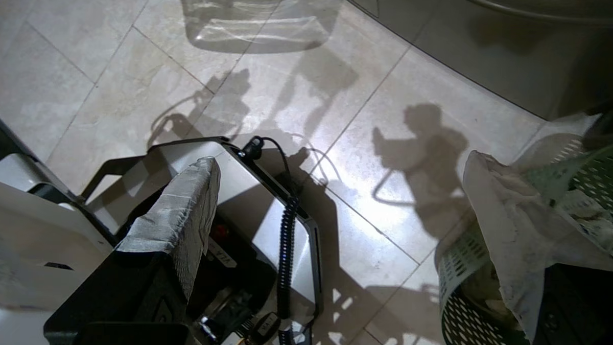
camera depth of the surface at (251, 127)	864 mm
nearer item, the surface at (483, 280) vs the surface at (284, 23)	the surface at (483, 280)
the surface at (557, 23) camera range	406 mm
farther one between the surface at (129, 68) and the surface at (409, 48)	the surface at (129, 68)
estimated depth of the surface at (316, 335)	811 mm
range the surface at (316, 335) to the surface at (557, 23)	777 mm
